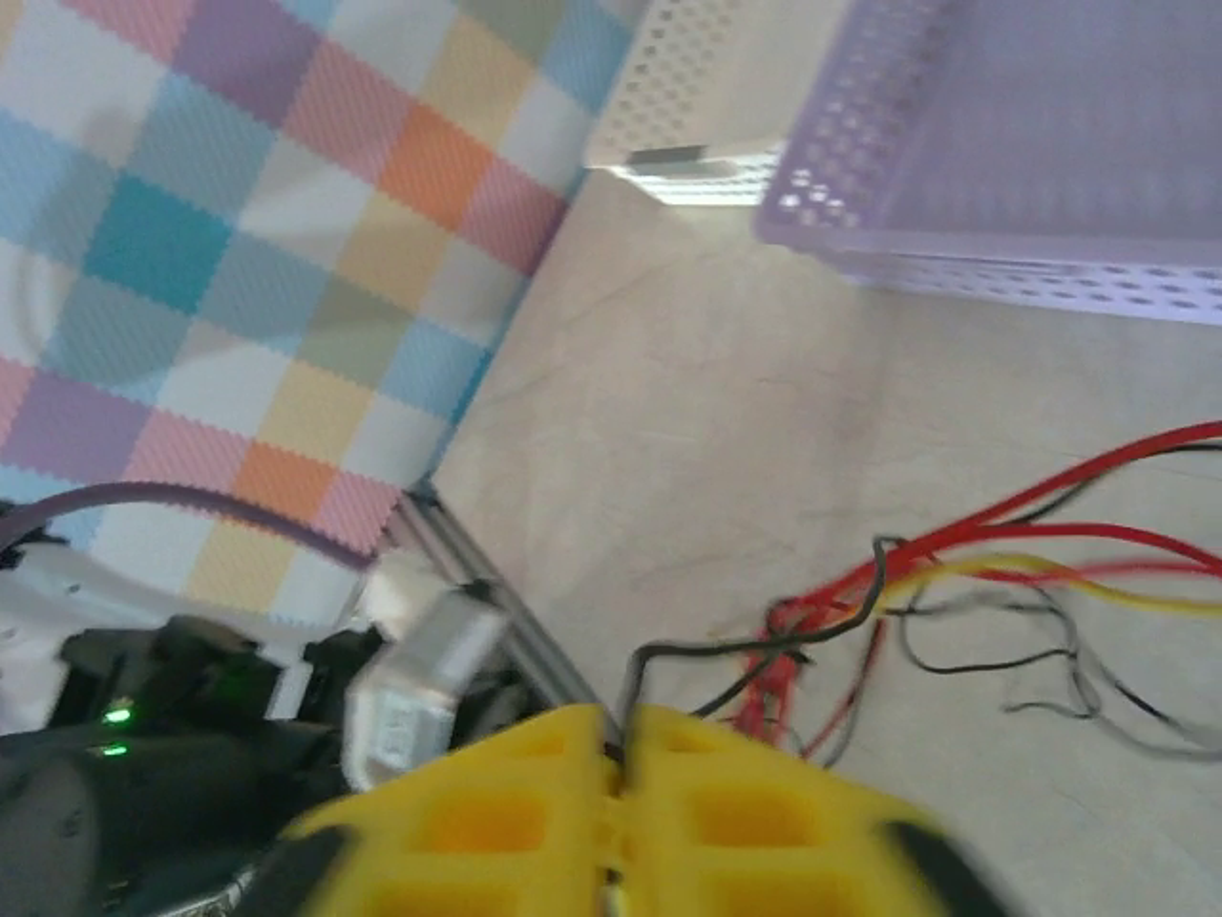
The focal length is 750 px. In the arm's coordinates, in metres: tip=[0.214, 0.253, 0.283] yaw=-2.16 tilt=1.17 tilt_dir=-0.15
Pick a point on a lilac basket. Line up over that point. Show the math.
Lilac basket: pixel (1012, 151)
Spot straight below the gripper: (1166, 838)
Offset right in the picture ≈ 0.039 m, after correcting for the viewing angle (in raw pixels, the point is left of the landing spot)
Offset up in the picture ≈ 0.316 m
Picture right, in the arm's axes = (cos(yaw), sin(yaw)) = (cos(-2.16), sin(-2.16)) = (-0.556, -0.831)
Picture up, in the arm's axes = (-sin(yaw), cos(yaw)) = (0.831, -0.556)
Move = offset right · picture right + offset up · picture up = 0.039 · (-0.556, -0.831) + 0.316 · (0.831, -0.556) = (0.241, -0.208) m
Goal = tip + move = (0.214, 0.253) + (0.241, -0.208) = (0.455, 0.045) m
Distance to move = √(0.241² + (-0.208)²) = 0.318 m
Lined up before the move (within 0.02 m)? 0.318 ≥ 0.02, so no
